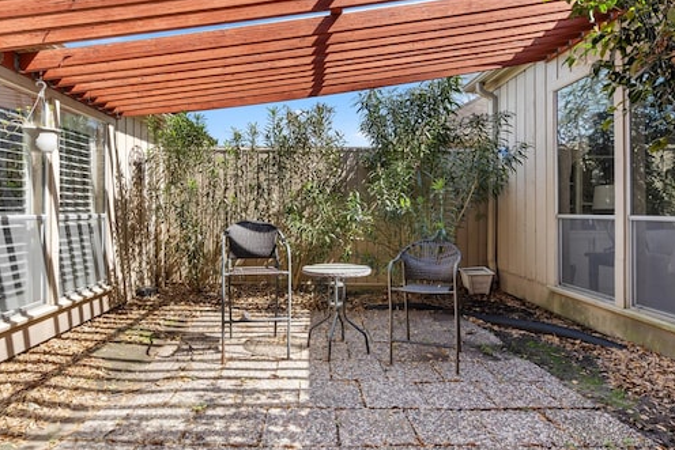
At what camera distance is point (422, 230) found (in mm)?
5273

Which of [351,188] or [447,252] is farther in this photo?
[351,188]

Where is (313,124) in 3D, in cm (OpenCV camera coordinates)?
(-29, -120, 575)

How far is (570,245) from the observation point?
488 cm

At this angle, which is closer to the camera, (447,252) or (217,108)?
(447,252)

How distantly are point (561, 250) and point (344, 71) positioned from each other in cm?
283

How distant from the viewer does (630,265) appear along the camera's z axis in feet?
12.9

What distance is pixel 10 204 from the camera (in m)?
3.45

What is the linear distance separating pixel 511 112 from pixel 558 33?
1.97 meters

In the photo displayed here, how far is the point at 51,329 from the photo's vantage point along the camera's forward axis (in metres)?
3.88

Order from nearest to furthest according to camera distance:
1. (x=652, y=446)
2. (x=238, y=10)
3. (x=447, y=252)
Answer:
1. (x=652, y=446)
2. (x=238, y=10)
3. (x=447, y=252)

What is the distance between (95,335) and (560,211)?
458 centimetres

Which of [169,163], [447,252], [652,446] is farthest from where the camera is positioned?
[169,163]

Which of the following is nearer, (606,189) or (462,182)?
(606,189)

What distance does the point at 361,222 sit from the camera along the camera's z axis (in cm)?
542

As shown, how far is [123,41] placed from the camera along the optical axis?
3264mm

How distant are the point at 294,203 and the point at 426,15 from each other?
2898 mm

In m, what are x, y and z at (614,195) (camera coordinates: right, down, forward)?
(2.28, -0.25, 4.14)

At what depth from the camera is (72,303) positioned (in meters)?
4.22

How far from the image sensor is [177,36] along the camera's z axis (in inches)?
128

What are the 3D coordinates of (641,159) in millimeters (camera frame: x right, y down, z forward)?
(2324, -503, 3846)

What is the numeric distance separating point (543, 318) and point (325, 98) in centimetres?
334

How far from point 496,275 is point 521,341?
94.6 inches
